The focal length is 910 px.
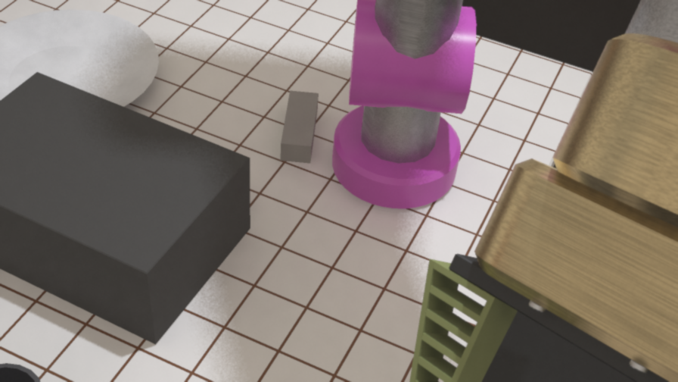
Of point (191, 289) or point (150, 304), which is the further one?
point (191, 289)

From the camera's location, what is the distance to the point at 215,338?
0.67m

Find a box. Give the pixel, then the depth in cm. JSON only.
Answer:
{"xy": [113, 205], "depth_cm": 64.8}

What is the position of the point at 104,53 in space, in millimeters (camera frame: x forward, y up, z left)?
(898, 135, 230)

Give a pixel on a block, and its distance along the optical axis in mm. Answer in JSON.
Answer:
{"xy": [299, 126], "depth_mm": 814}

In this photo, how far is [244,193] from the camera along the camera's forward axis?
71.1 cm

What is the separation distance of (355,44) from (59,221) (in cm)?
25.0

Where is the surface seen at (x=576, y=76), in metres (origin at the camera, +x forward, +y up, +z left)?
(0.929, 0.116, -0.242)

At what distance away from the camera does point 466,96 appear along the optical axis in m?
0.70

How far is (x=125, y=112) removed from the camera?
2.364 feet

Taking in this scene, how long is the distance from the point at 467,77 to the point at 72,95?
313mm

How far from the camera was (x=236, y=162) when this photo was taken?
68.8 centimetres

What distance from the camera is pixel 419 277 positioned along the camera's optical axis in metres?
0.72

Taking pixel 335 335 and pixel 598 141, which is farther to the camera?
pixel 335 335

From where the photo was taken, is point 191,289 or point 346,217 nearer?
point 191,289

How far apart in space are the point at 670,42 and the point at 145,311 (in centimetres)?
47.6

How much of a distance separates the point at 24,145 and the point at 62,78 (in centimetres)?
19.6

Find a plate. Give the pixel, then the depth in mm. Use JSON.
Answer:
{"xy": [79, 53], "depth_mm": 896}

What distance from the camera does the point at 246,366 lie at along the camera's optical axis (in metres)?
0.65

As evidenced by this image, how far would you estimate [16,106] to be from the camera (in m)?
0.72
